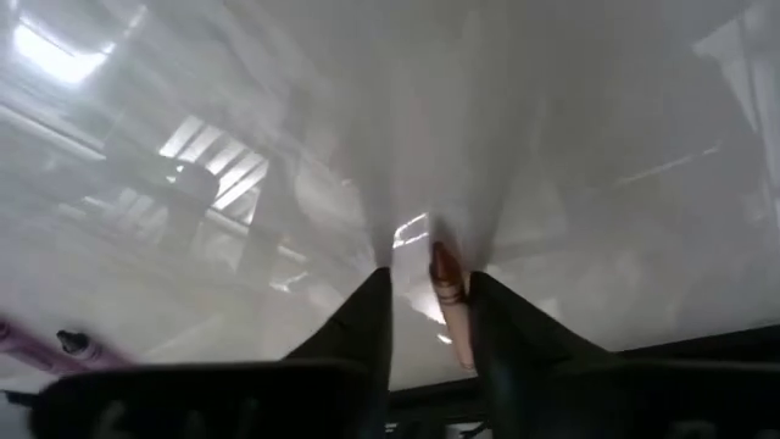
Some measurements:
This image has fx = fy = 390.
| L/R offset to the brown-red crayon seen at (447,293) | Right 0.4 cm. |
